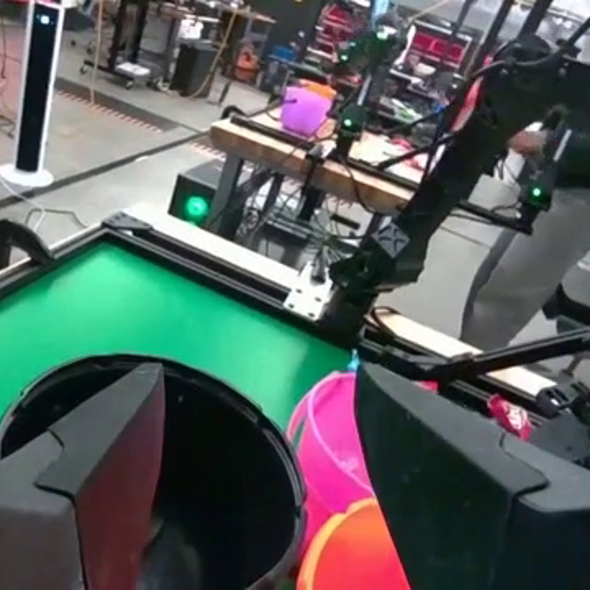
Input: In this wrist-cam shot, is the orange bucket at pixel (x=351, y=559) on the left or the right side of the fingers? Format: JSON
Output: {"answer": "right"}
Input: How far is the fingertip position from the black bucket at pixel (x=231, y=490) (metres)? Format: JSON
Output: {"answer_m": 0.281}
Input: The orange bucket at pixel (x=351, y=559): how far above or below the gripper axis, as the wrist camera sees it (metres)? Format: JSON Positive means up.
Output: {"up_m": -0.193}
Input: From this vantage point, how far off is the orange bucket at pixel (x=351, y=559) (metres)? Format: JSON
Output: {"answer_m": 0.309}
